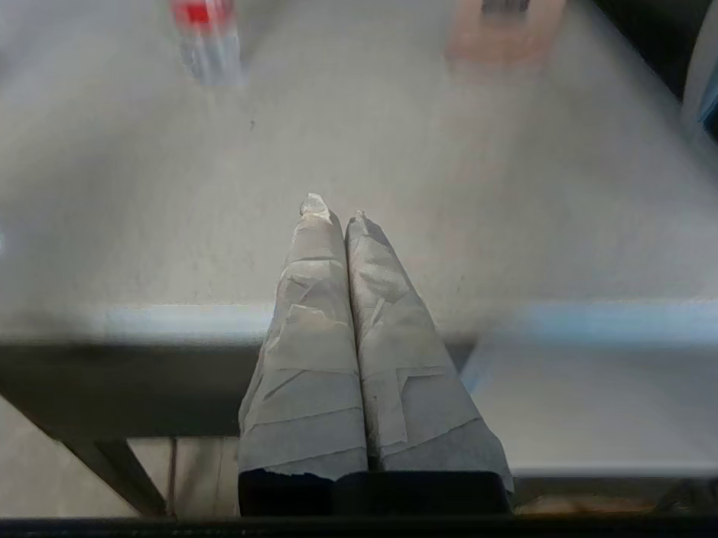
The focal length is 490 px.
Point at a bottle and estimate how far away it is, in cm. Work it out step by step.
Position in the image: (218, 65)
Edge pixels: (180, 39), (236, 30)
Span in the image = √((236 − 180)² + (39 − 30)²) = 57 px
Physical span ≈ 5.6 cm
Distance from the camera = focal length × physical span / span in the image = 490 × 5.6 / 57 = 48.1 cm
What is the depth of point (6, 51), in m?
0.58
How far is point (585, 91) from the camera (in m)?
0.47
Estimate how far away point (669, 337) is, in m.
0.33
